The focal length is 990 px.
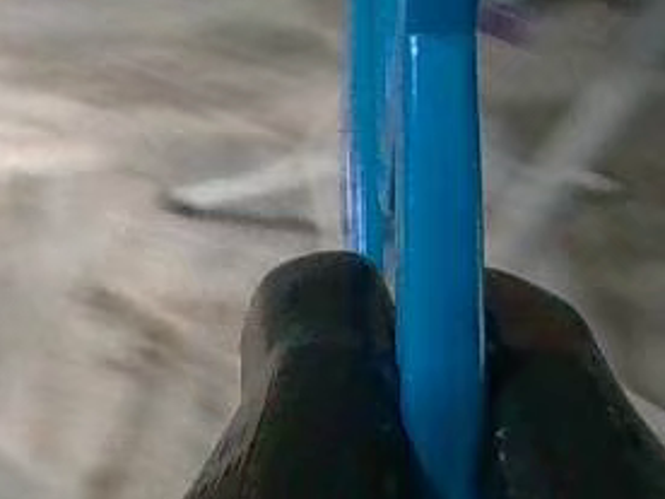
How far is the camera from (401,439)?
0.220ft

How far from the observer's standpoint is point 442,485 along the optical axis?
0.066 metres

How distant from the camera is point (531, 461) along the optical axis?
6.3cm

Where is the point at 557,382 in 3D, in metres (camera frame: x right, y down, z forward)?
(0.016, 0.009, 0.068)

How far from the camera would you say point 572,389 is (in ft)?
0.222

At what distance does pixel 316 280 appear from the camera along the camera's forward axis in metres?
0.083

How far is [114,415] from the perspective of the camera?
105.0 centimetres

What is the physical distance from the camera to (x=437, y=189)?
0.235 feet

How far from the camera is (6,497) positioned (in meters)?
0.977

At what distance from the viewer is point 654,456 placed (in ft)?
0.211

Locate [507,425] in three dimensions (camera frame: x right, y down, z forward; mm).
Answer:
(12, 12, 66)
